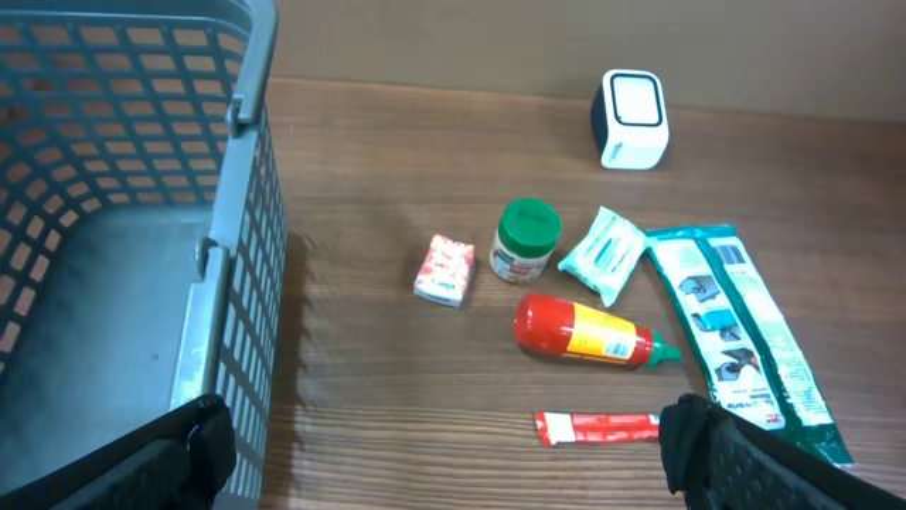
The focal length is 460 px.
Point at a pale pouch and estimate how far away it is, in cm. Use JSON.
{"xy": [602, 259], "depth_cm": 54.3}
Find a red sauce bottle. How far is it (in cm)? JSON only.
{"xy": [564, 330], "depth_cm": 45.7}
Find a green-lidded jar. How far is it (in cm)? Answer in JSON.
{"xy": [530, 227], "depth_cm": 49.2}
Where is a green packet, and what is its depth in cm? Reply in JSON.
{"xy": [762, 384], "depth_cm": 48.2}
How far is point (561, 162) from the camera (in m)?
0.670
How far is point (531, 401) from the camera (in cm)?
47.4
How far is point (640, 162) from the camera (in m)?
0.661
